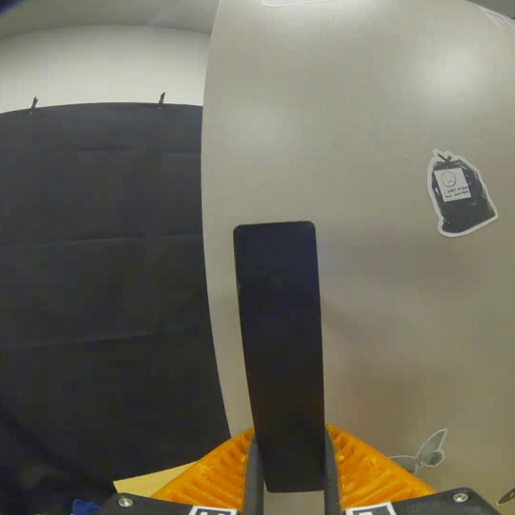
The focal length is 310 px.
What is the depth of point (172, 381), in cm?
96.2
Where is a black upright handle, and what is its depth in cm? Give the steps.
Position in the image: (278, 322)
Edge pixels: (244, 360), (322, 355)
Apparent size = sqrt((322 - 244)^2 + (360 - 355)^2) = 78 px
Real size: about 3.0 cm
Distance from the camera = focal length * real size / apparent size = 310 * 3.0 / 78 = 11.9 cm
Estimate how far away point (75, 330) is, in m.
0.756
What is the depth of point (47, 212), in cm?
67.7
